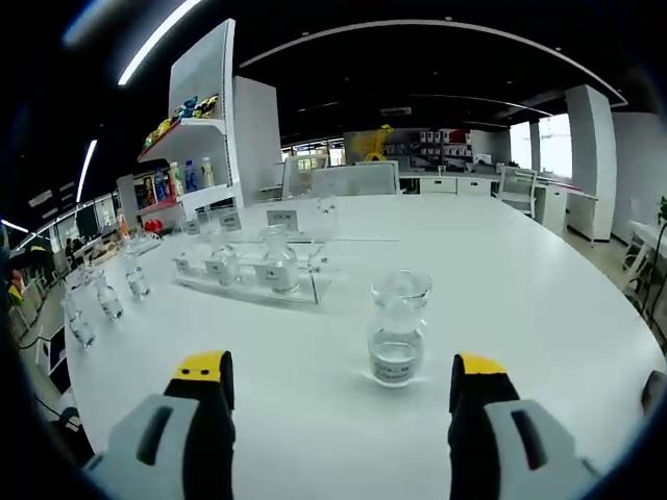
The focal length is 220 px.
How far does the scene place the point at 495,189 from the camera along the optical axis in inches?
76.98

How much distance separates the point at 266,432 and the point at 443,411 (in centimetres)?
13.3

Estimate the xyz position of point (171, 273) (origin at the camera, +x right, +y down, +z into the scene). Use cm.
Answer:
(-41.0, 5.4, 41.0)

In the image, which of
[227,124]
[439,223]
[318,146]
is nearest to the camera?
[439,223]

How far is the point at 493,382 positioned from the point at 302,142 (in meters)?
6.18

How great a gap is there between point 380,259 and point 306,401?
0.898 feet

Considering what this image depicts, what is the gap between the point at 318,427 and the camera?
122 millimetres

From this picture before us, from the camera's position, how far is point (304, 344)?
20.9 cm

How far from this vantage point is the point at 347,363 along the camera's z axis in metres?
0.18

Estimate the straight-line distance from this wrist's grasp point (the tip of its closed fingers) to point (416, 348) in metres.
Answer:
0.04

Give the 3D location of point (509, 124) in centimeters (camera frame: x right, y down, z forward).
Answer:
(411.7, -313.2, 356.5)

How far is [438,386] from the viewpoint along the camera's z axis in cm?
14.2

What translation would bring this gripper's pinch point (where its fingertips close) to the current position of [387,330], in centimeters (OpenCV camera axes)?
(1.8, -0.3, 0.9)

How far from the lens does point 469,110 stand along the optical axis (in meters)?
3.85

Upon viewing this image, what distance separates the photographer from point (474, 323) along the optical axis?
0.661 ft

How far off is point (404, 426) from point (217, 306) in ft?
0.94

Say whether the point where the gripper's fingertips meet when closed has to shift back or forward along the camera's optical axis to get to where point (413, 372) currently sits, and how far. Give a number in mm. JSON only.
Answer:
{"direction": "forward", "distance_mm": 19}

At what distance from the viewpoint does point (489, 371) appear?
7.2cm

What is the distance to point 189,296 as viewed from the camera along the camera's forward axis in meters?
0.31

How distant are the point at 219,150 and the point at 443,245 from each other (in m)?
1.18

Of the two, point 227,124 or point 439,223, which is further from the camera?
point 227,124

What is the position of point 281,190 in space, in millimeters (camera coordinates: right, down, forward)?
(-420, -425, 1452)

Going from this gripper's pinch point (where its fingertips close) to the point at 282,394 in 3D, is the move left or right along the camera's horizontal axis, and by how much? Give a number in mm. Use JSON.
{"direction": "left", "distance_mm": 61}

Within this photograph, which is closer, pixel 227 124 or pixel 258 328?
pixel 258 328

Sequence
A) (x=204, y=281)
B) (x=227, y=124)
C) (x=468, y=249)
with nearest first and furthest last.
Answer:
(x=204, y=281) → (x=468, y=249) → (x=227, y=124)

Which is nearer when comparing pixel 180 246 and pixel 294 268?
pixel 294 268

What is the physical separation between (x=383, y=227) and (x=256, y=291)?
0.36m
